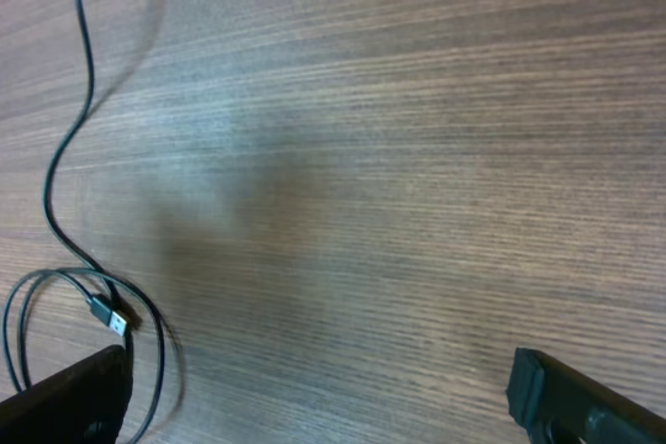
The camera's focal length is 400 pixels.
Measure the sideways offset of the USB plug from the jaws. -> left 0.135 meters
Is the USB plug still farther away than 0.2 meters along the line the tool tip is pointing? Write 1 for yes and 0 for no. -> 0
